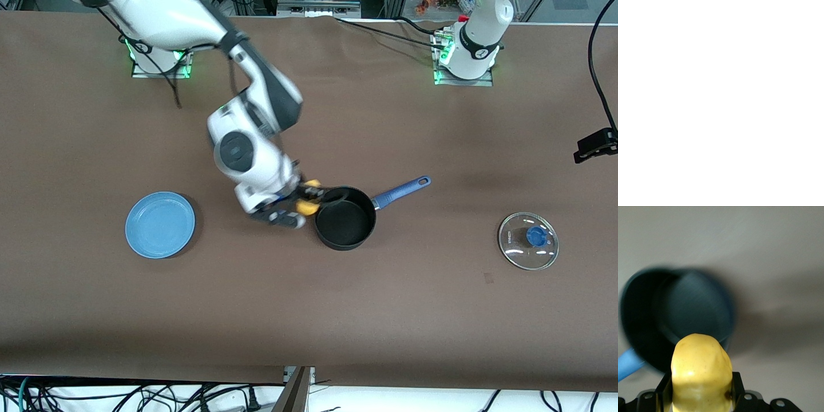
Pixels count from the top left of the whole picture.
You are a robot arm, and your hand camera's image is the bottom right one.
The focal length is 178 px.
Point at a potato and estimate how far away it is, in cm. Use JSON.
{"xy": [701, 378], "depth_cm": 12.3}
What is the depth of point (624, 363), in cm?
32.3
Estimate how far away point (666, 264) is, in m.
0.304
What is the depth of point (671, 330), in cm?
32.0
